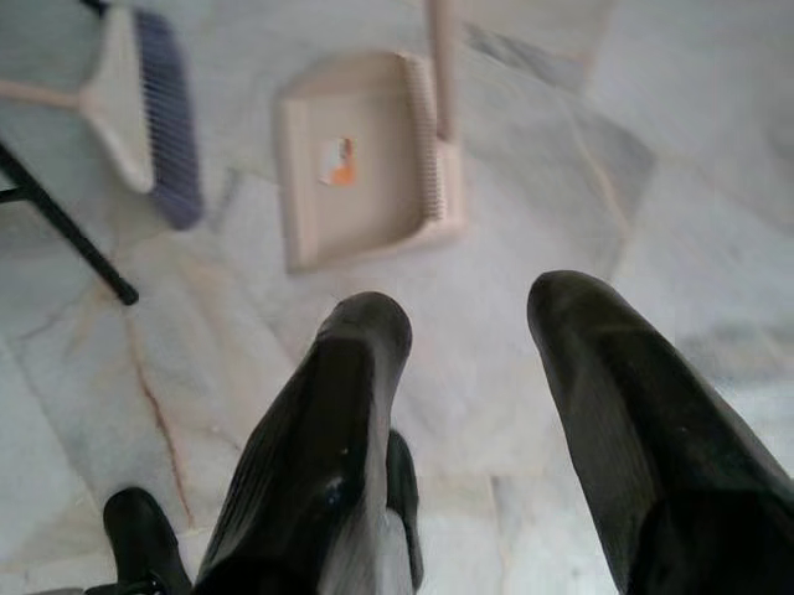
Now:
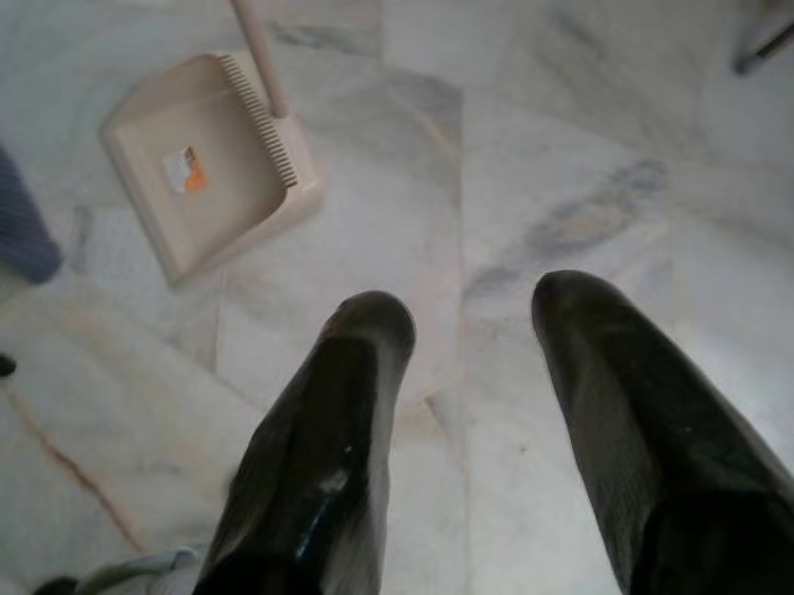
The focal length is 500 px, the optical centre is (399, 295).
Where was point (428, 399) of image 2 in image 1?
[494, 478]
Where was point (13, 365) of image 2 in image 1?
[136, 296]
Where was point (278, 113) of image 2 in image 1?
[443, 134]
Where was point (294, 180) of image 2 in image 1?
[436, 215]
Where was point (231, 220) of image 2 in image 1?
[363, 226]
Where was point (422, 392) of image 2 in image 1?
[491, 468]
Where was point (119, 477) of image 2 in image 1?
[188, 432]
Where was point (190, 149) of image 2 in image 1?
[348, 141]
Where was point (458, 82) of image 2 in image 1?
[657, 144]
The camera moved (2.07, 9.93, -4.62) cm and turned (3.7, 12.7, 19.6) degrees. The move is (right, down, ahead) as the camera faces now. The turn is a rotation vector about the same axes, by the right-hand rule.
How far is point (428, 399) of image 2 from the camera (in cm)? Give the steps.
In image 1: (494, 478)
Lens distortion: small
Corrected for the turn = (494, 478) rotated by (-3.7, -12.7, -19.6) degrees = (446, 485)
Disparity in y = 485 - 399 = 86 px
Pixels from centre = 485 - 295 = 190 px
Depth = (focal length * move down - pixels from centre * move ahead) / disparity = (500 * 9.93 - 190 * (-4.62)) / 86 = (4965 - (-877.8)) / 86 = 5842.8 / 86 = 67.9 cm
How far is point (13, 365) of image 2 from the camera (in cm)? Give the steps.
In image 1: (136, 296)
Lens distortion: small
Corrected for the turn = (136, 296) rotated by (-3.7, -12.7, -19.6) degrees = (-3, 455)
Disparity in y = 455 - 365 = 90 px
Pixels from centre = 455 - 295 = 160 px
Depth = (focal length * move down - pixels from centre * move ahead) / disparity = (500 * 9.93 - 160 * (-4.62)) / 90 = (4965 - (-739.2)) / 90 = 5704.2 / 90 = 63.4 cm
